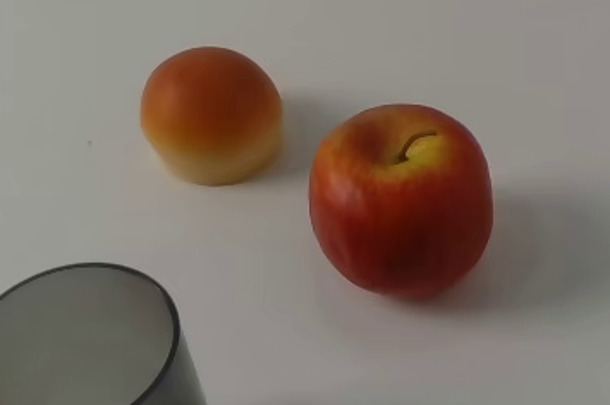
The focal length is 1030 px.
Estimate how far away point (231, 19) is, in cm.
60.0
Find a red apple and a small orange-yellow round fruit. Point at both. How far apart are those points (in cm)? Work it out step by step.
Red apple: at (402, 203), depth ≈ 41.1 cm
Small orange-yellow round fruit: at (210, 114), depth ≈ 48.3 cm
Offset across the image ≈ 10.3 cm
Depth offset = 48.3 − 41.1 = 7.2 cm
Straight-line distance = √(offset across the image² + depth offset²) = √(10.3² + 7.2²) = 12.6 cm
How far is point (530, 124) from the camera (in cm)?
53.6
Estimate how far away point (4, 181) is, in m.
0.517
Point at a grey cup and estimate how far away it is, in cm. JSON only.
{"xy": [85, 393], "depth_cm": 38.6}
